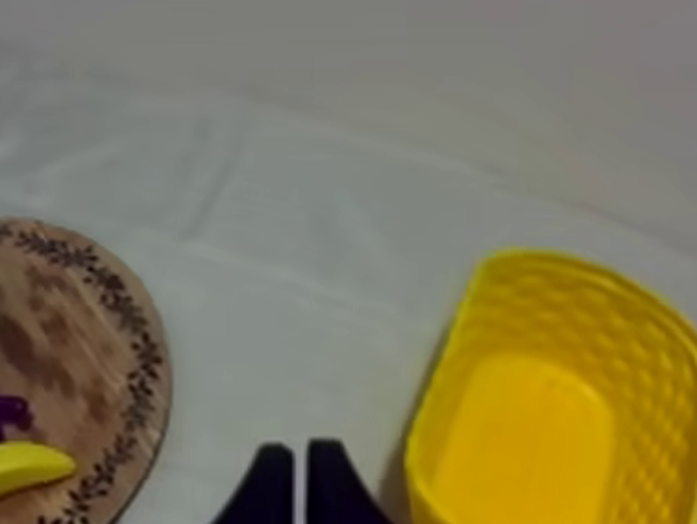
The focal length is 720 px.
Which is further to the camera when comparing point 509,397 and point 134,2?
point 134,2

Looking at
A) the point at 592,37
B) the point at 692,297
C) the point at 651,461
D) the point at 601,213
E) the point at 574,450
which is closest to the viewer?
the point at 651,461

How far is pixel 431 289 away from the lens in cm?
56.5

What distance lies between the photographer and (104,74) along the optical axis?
0.681 meters

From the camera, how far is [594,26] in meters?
0.537

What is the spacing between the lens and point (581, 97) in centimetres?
58.1

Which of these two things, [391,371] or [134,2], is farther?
[134,2]

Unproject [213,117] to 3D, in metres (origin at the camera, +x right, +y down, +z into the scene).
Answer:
(-0.126, -0.136, 0.658)

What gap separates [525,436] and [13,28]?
0.646m

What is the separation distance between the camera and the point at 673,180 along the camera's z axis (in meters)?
0.601

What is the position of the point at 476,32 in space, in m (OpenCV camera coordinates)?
(0.107, -0.192, 0.573)

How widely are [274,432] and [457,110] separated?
32.9 cm

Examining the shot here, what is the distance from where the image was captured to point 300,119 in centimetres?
66.9

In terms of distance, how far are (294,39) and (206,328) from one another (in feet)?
0.911

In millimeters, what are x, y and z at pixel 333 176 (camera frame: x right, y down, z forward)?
(-13, -74, 628)

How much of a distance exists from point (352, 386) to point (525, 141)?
0.917 feet

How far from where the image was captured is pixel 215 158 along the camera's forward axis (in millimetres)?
622

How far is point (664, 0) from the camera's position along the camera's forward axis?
501 mm

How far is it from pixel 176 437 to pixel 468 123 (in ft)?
1.215

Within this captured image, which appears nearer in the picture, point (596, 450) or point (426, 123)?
point (596, 450)

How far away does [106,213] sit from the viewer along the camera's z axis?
1.867 feet

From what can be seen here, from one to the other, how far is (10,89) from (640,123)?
59.8 centimetres

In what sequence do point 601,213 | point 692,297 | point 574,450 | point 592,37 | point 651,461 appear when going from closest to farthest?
point 651,461
point 574,450
point 592,37
point 692,297
point 601,213
